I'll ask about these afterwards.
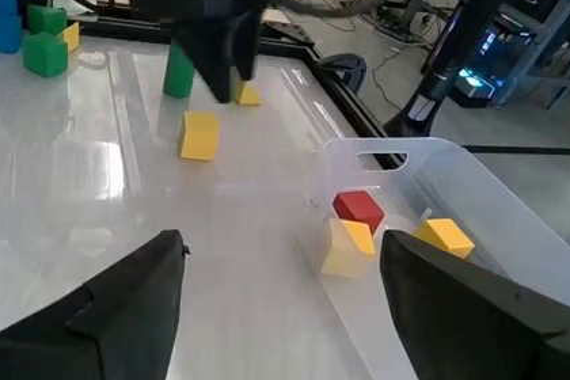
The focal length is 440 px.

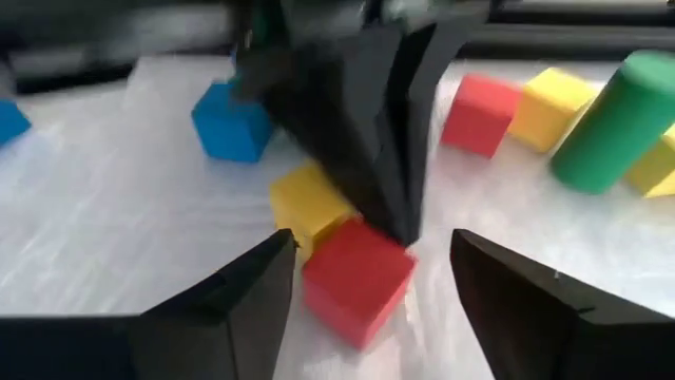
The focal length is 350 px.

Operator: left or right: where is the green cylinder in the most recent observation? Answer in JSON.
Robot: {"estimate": "right"}
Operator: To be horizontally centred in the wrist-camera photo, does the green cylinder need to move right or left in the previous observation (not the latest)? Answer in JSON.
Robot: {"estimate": "right"}
